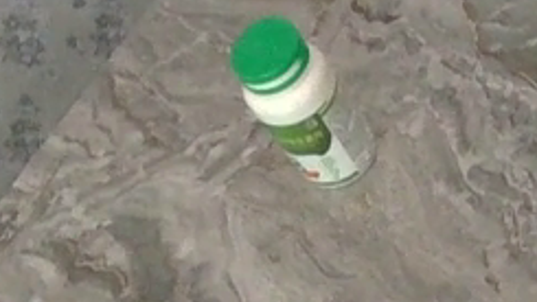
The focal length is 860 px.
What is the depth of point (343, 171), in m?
0.505
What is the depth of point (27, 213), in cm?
61.9
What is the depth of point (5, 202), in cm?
63.5
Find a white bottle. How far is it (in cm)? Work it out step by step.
Location: (286, 75)
Edge pixels: (267, 125), (336, 79)
Apparent size = √((336 − 267)² + (125 − 79)²) = 83 px
True size ≈ 4.5 cm
Distance from the camera = focal length × true size ÷ apparent size = 860 × 4.5 ÷ 83 = 46.6 cm
